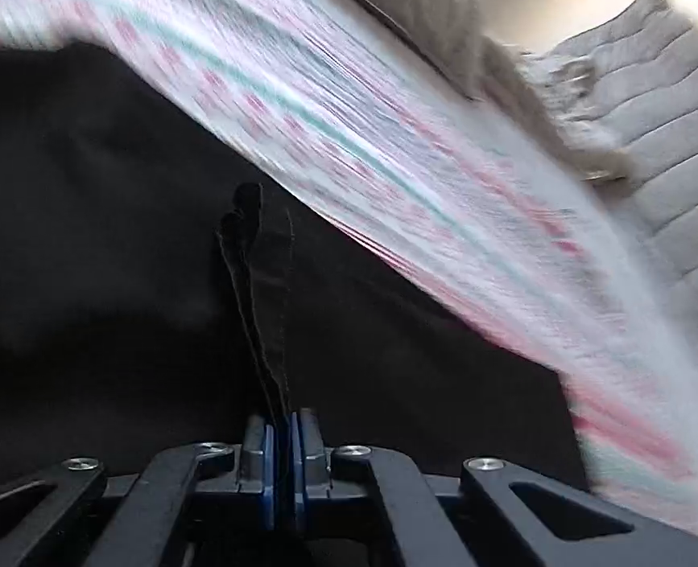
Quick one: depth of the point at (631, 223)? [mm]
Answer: 1352 mm
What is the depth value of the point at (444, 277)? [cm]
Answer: 38.1 cm
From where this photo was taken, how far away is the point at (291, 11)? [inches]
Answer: 21.3 in
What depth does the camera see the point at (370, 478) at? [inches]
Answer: 3.8 in
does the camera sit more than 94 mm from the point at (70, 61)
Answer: Yes
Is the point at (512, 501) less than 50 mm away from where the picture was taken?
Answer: No
